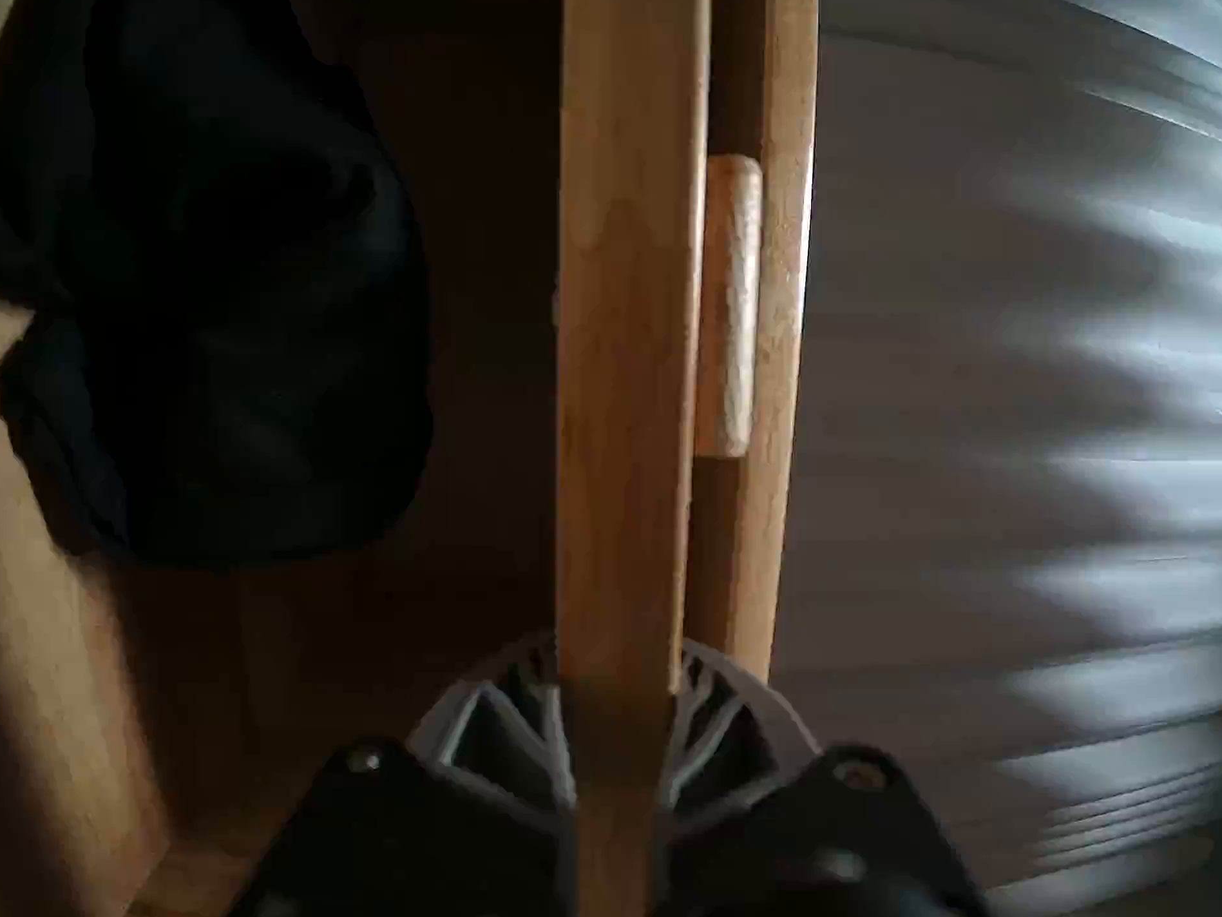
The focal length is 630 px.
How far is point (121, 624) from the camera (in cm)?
18.3
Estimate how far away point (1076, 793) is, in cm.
129.4
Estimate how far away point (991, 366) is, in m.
1.09
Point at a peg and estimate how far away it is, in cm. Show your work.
Position in the image: (728, 303)
Endpoints: (721, 459), (736, 154)
Size in pixels = sqrt((736 - 721)^2 + (459 - 154)^2) = 305 px
True size ≈ 6.0 cm
Depth = focal length * true size / size in pixels = 630 * 6.0 / 305 = 12.4 cm
